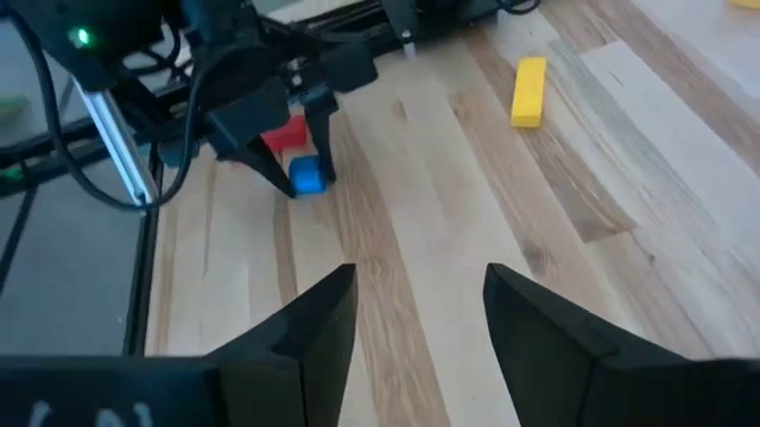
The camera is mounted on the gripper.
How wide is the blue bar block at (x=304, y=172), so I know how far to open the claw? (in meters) 0.029 m
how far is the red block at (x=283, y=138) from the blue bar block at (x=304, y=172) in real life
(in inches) 2.6 in
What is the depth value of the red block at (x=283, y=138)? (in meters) 0.400 m
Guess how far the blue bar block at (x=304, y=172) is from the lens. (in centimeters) 35.9 cm
